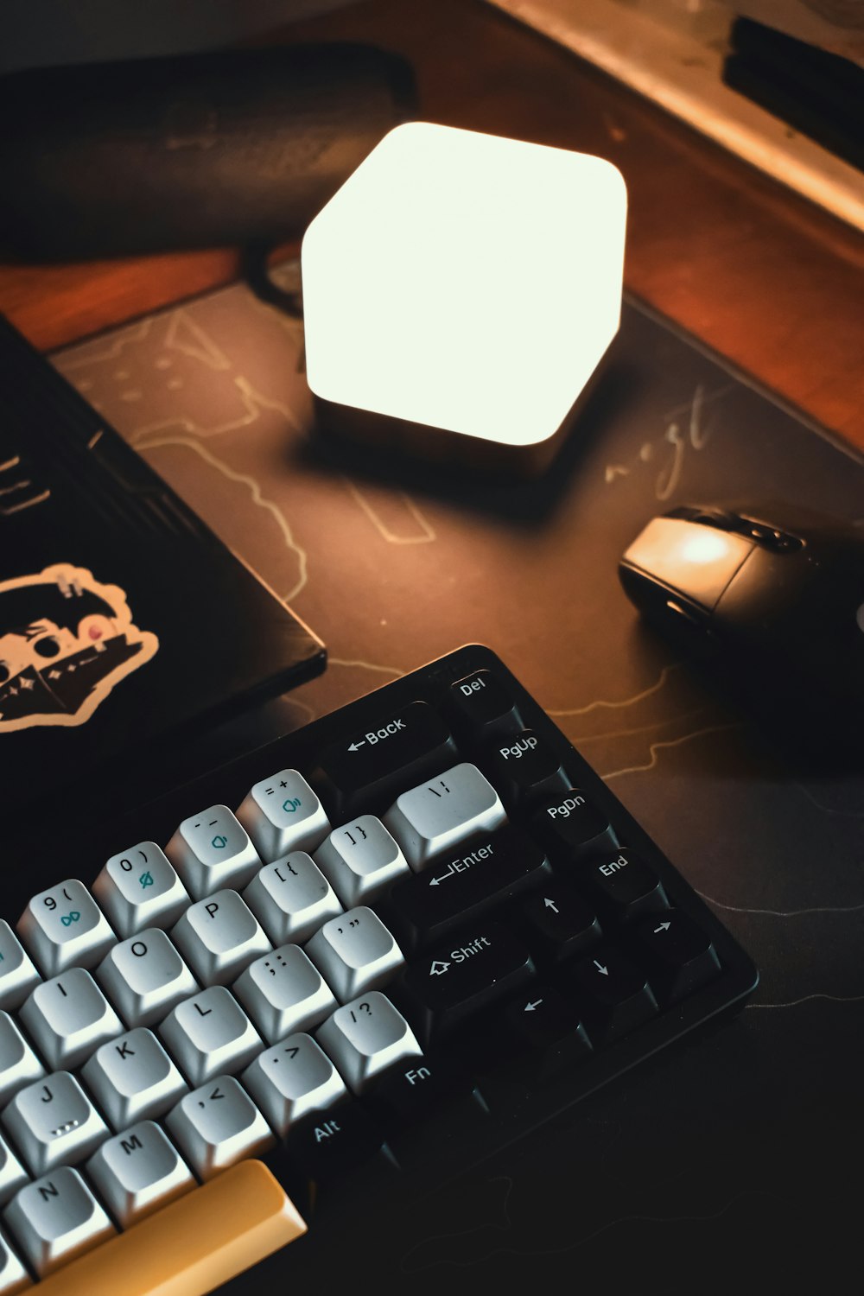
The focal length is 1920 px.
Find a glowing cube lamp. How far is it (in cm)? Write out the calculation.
Position in the image: (462, 293)
Endpoints: (378, 441), (548, 148)
Size in pixels = √((548 - 378)² + (441 - 148)²) = 339 px
Actual size ≈ 9.5 cm
Depth = focal length · actual size / size in pixels = 1920 · 9.5 / 339 = 53.8 cm
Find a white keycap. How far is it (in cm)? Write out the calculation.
Position in the image: (443, 813)
Endpoints: (397, 839), (492, 787)
Size in pixels = √((492 - 397)² + (839 - 787)²) = 108 px
Actual size ≈ 2.6 cm
Depth = focal length · actual size / size in pixels = 1920 · 2.6 / 108 = 46.2 cm
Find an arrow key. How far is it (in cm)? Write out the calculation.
Position in the image: (675, 954)
Endpoints: (653, 915), (695, 989)
Size in pixels = √((695 - 653)² + (989 - 915)²) = 85 px
Actual size ≈ 2.0 cm
Depth = focal length · actual size / size in pixels = 1920 · 2.0 / 85 = 45.2 cm
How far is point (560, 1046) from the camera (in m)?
0.433
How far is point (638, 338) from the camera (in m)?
0.600
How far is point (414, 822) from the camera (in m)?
0.454
